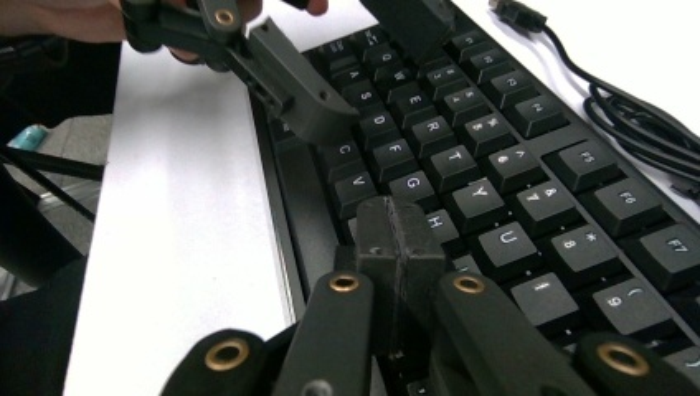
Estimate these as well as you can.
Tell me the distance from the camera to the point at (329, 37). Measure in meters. Its depth is about 0.239 meters.
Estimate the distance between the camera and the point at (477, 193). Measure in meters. Roughly 0.127 meters.
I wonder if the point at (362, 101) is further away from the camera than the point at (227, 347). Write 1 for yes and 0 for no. 1
